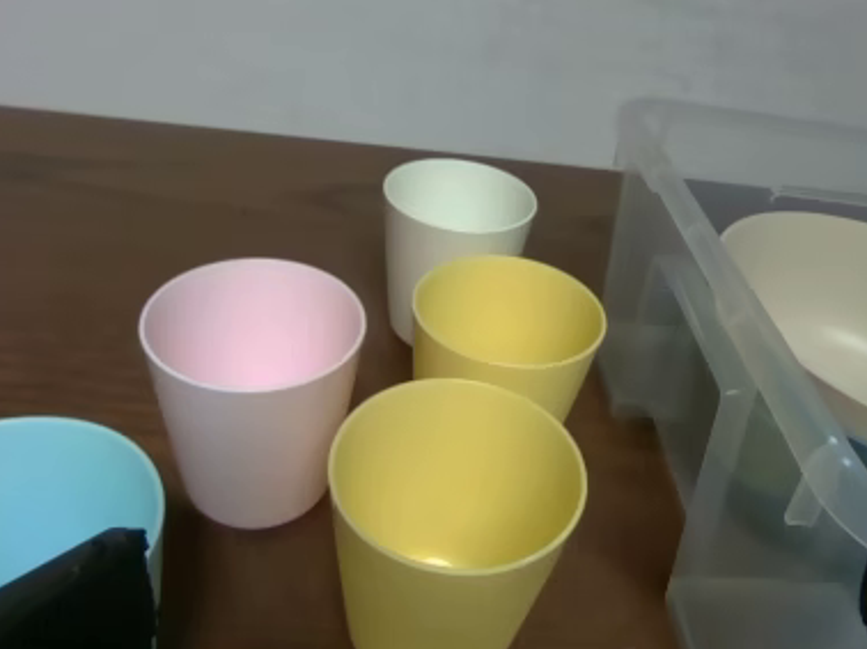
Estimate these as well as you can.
**Which horizontal direction in the frame leads the pink cup at (251, 324) to the white cup at (459, 205)?**
Right.

**Which side of the frame should the blue cup at (1, 491) be slid toward to align with the gripper?**
Right.

**To reach where the white cup at (459, 205) sits, must the blue cup at (1, 491) move closer to the camera or farther from the camera?**
Farther.

